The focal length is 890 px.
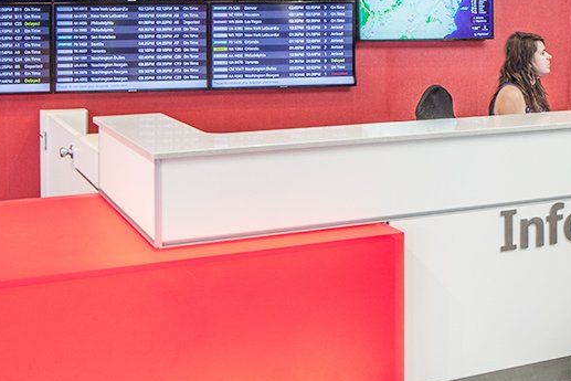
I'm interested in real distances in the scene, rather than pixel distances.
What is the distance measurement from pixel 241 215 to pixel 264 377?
457 mm

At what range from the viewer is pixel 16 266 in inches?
90.3

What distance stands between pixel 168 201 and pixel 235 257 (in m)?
0.24

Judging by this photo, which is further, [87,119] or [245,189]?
[87,119]

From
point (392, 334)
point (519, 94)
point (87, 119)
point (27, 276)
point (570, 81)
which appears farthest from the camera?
point (570, 81)

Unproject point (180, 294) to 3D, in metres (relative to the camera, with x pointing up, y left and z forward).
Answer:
(-0.27, 0.28, 2.39)

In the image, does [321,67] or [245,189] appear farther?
[321,67]

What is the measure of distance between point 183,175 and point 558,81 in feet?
13.4

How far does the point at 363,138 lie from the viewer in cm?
273

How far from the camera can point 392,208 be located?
9.26ft

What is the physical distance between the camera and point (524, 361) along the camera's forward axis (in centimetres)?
318

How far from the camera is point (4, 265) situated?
231 centimetres

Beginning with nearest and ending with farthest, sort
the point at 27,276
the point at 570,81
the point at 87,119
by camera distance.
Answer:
the point at 27,276 < the point at 87,119 < the point at 570,81

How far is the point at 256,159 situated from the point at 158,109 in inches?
109

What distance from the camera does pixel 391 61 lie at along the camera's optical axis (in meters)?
5.63

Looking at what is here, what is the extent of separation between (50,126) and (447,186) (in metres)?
2.49

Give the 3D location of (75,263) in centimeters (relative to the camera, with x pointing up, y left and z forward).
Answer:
(-19, 54, 232)

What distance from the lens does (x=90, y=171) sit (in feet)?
11.2

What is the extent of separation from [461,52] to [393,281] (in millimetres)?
3413

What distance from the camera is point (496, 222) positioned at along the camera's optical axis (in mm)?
3028

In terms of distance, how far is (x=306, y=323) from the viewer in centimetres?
255

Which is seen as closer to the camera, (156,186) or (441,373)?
(156,186)

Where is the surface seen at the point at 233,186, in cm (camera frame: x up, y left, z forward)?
(1, 15, 256)
